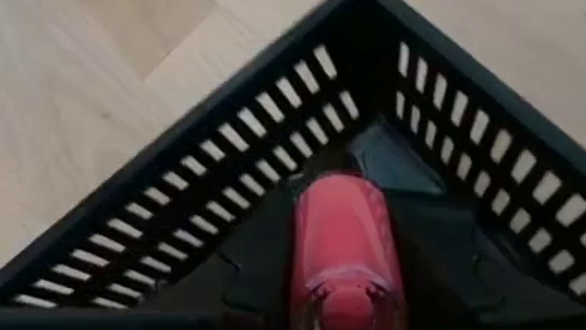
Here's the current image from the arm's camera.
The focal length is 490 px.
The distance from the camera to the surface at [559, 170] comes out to 10.3 cm.
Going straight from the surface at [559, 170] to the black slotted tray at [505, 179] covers 2.2 cm.
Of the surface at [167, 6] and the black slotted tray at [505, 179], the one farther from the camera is the surface at [167, 6].
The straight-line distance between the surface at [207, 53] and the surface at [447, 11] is 9.7 cm.
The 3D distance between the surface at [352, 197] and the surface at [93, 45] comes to 18.1 cm.
